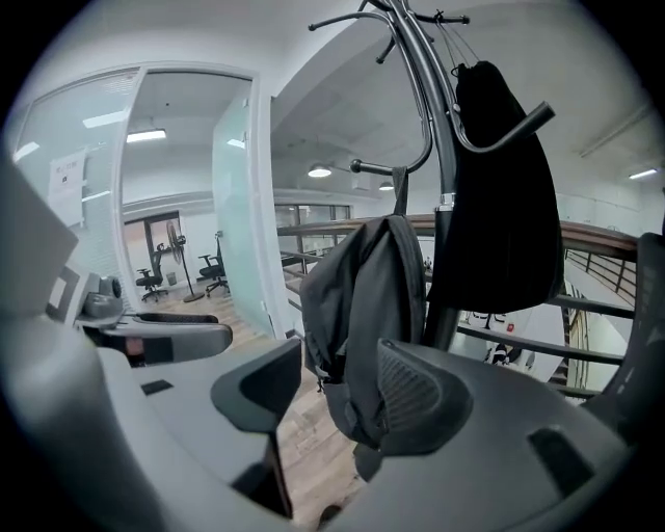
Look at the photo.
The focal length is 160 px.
Question: Next, the distance between pixel (348, 363) and the bag at (369, 295). Report lengths in inches.
Answer: Approximately 4.0 inches.

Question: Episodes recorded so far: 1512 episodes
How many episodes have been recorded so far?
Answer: 1512 episodes

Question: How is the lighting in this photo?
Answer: Bright indoor lighting, dark corners

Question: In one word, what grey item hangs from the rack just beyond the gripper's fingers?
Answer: Backpack

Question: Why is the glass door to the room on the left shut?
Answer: The glass door isn't shut; it is standing open.

